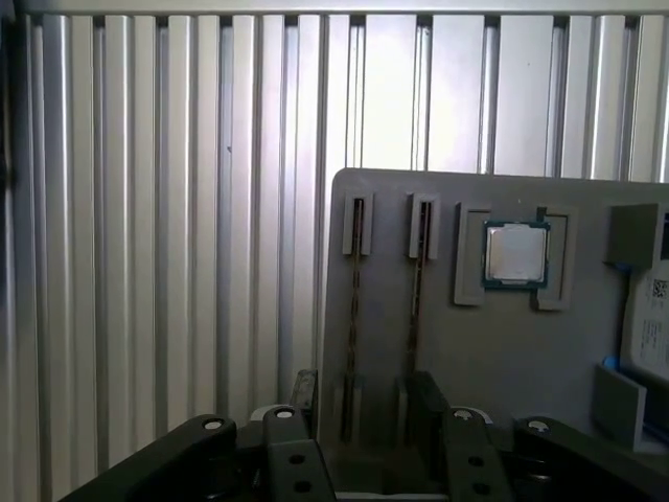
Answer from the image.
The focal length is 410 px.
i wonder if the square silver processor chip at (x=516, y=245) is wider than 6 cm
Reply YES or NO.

NO

